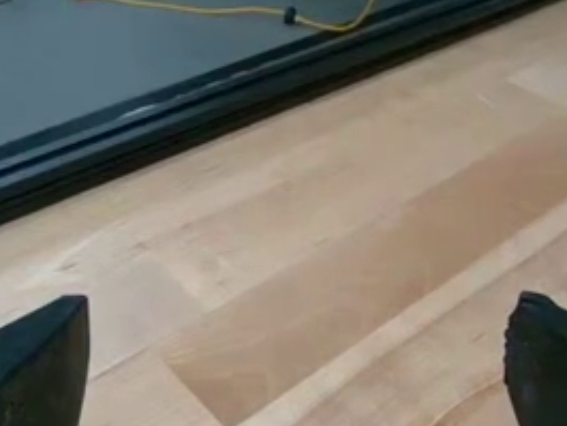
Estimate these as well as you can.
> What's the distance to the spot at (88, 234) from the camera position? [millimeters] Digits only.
315
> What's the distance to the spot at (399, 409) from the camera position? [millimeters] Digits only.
259
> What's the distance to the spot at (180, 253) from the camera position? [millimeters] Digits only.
311
